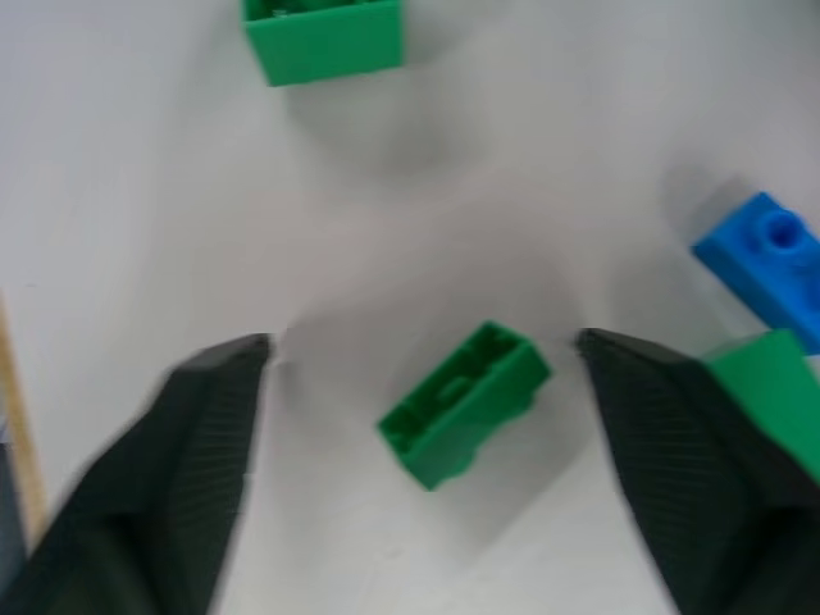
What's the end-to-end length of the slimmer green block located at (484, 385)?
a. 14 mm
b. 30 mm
b.

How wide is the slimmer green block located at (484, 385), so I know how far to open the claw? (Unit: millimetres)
15 mm

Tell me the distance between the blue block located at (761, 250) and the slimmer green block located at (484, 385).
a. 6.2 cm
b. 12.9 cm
a.

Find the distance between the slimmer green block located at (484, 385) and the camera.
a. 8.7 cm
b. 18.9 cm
a.

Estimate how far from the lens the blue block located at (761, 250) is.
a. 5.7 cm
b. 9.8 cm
b.

